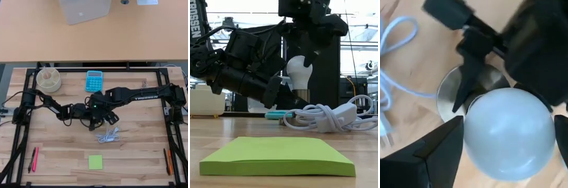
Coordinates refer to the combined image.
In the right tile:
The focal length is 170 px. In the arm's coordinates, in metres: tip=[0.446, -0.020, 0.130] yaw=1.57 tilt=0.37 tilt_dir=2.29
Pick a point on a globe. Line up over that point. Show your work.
Globe: pixel (508, 131)
Where the gripper would land: (510, 121)
Error right in the picture ≈ -0.008 m
Error up in the picture ≈ 0.000 m
Picture right, in the arm's axes = (cos(yaw), sin(yaw)) = (cos(1.57), sin(1.57)) = (0.001, 1.000)
Picture up, in the arm's axes = (-sin(yaw), cos(yaw)) = (-1.000, 0.001)
Move = error right × picture right + error up × picture up = -0.008 × (0.001, 1.000) + 0.000 × (-1.000, 0.001) = (0.000, -0.008) m
New position = tip + move = (0.446, -0.020) + (0.000, -0.008) = (0.446, -0.028) m
Distance to move = √(0.000² + (-0.008)²) = 0.008 m
Lined up before the move (within 0.02 m)? 0.008 < 0.02, so yes
